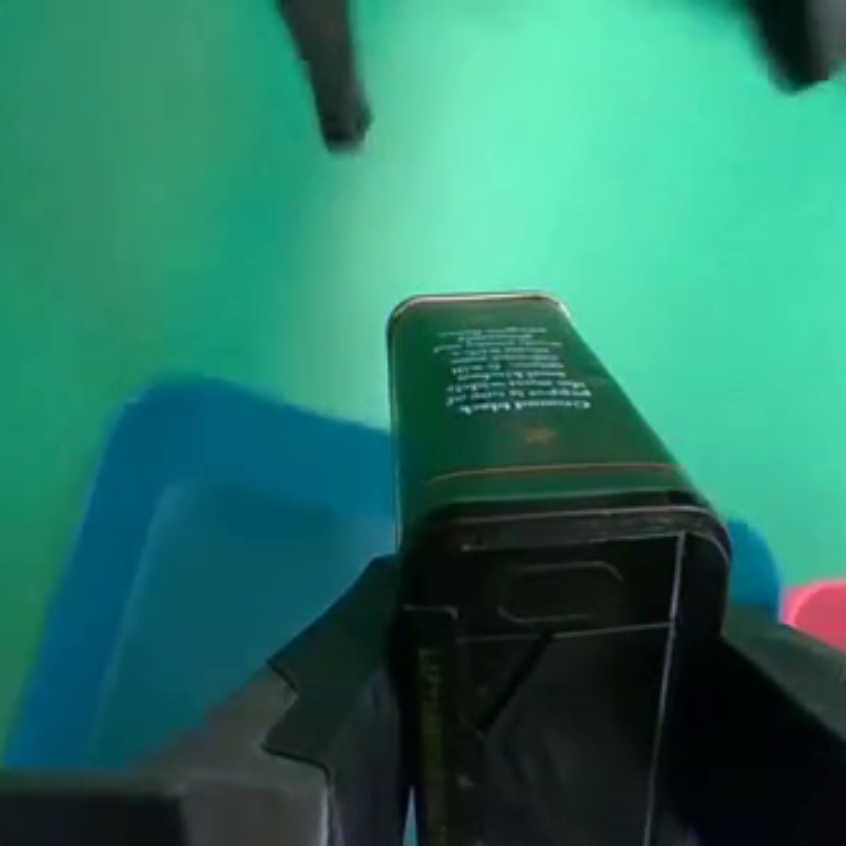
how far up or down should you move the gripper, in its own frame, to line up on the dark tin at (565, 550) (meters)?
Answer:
Jog 0.021 m up.
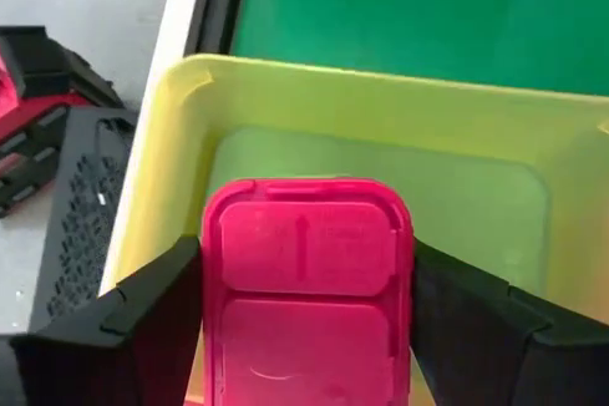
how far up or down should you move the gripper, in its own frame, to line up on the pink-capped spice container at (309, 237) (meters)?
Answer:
Jog 0.013 m up.
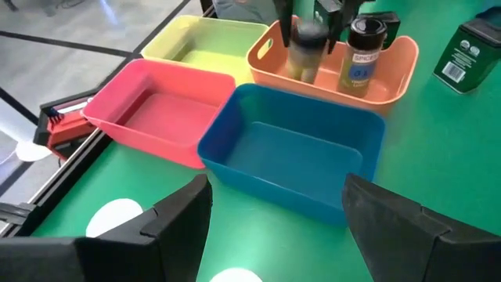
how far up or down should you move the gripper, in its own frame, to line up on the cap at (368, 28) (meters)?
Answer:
Jog 0.082 m up.
